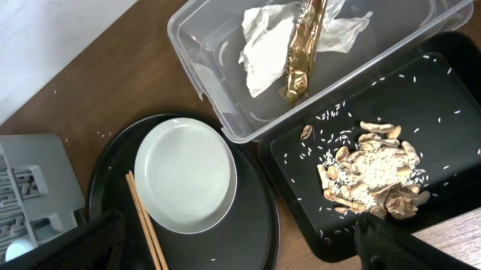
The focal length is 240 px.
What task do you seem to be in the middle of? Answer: Clearing up after a meal
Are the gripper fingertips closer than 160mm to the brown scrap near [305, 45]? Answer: No
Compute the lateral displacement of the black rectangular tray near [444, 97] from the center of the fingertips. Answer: 256mm right
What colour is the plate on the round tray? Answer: White
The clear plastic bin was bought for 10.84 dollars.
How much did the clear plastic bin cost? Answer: The clear plastic bin cost 10.84 dollars.
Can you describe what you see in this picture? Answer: A brown wooden surface holds a white plate and chopsticks on a round black tray, a clear plastic bin with crumpled white tissue and a shiny gold-brown wrapper, a black tray with a pile of shells and white grains, and part of a grey rack at the left.
